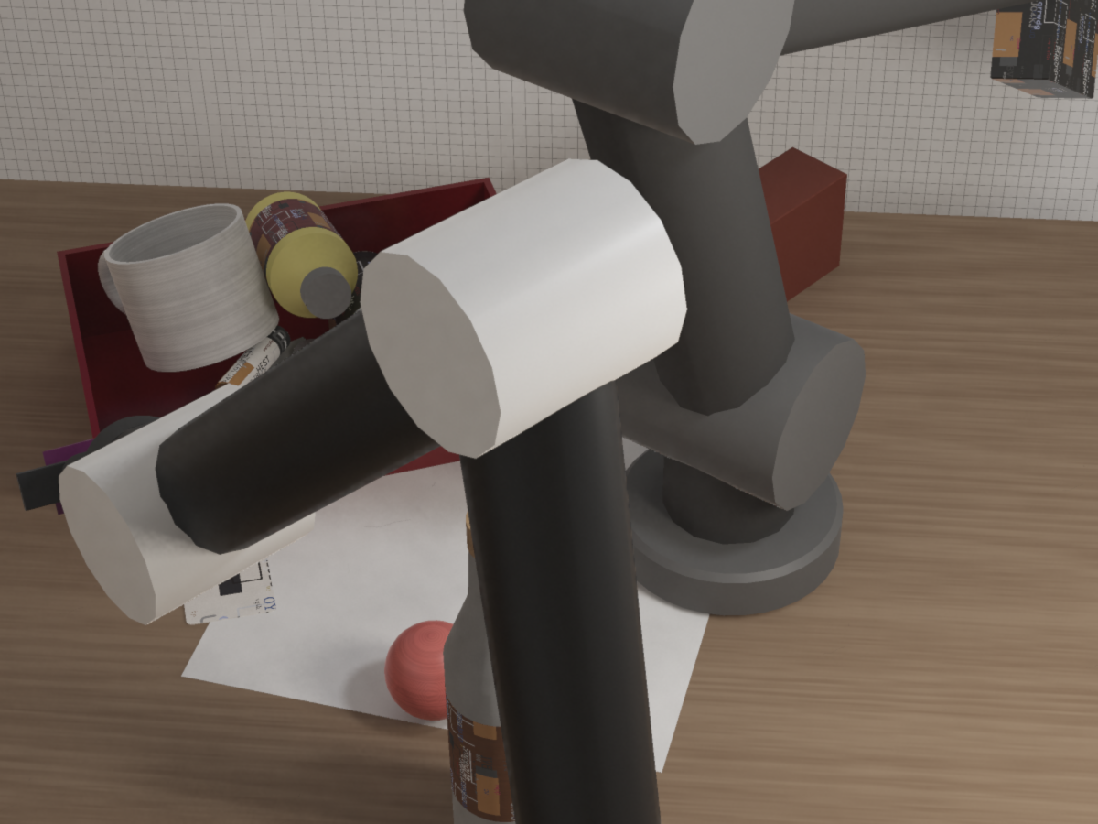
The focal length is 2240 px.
- The bottle @ (302, 255) is how far from the camera?
1: 2.98 m
2: 1.42 m
3: 6.27 m
- 2: 1.42 m
- how far pixel (200, 210) from the bottle @ (302, 255)
1: 0.09 m
2: 0.06 m
3: 0.02 m
4: 0.04 m
- 1: 0.09 m
- Tell me how far into the scene the battery @ (256, 359) sits, measured from the camera.
1: 2.43 m
2: 1.42 m
- 2: 1.42 m
- Work out how far pixel (644, 93) is from pixel (997, 736).
1: 0.31 m
2: 0.74 m
3: 0.20 m
4: 0.47 m
- 4: 0.47 m
